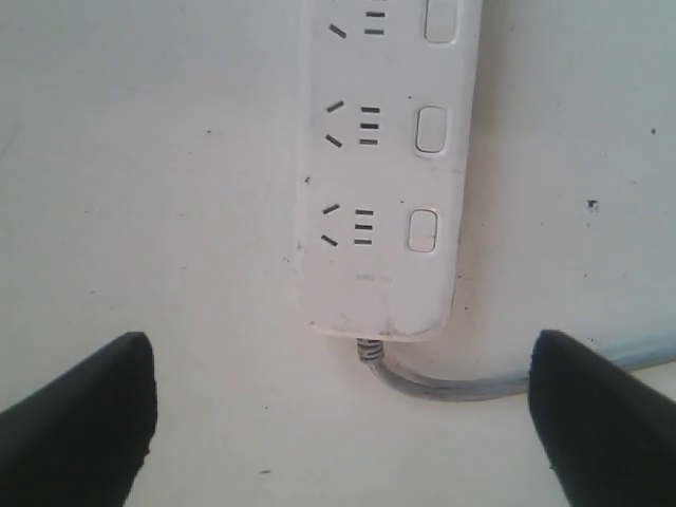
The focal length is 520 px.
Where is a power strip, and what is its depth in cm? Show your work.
Pixel: (391, 71)
Edges: (301, 163), (465, 171)
Span in pixels = √((465 - 301)² + (171 - 163)²) = 164 px
True span ≈ 6.7 cm
Depth = focal length × true span / span in pixels = 520 × 6.7 / 164 = 21.2 cm
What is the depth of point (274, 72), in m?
0.235
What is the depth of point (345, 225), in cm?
21.8
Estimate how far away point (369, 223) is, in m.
0.217
